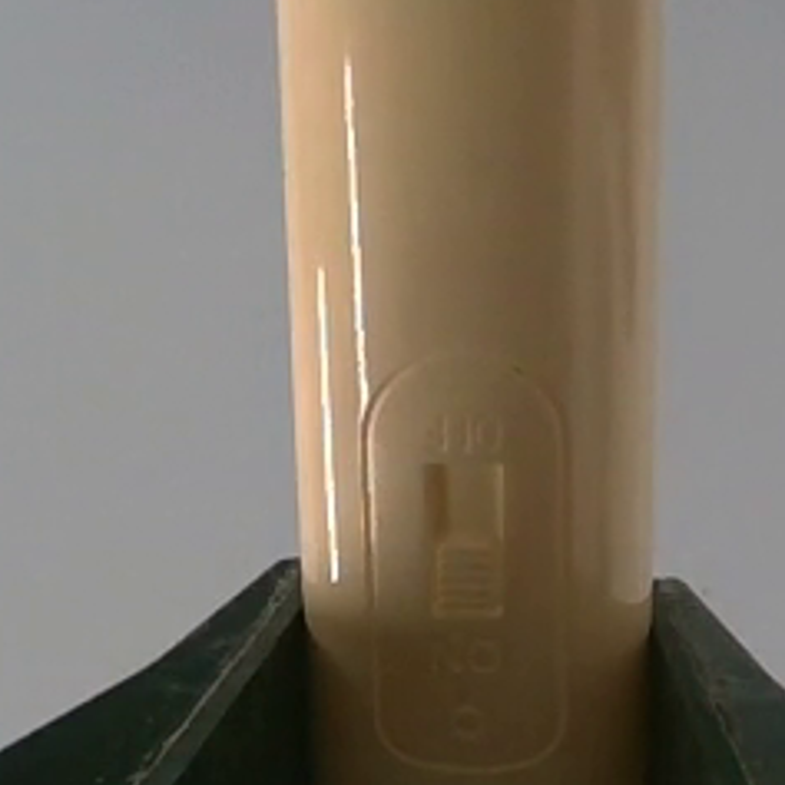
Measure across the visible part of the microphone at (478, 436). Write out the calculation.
Real size ≈ 3.1 cm
Endpoints: (294, 438), (649, 435)
Apparent size = √((649 - 294)² + (438 - 435)²) = 355 px
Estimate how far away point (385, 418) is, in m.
0.11
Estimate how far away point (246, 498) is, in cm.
64.7
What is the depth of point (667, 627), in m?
0.12
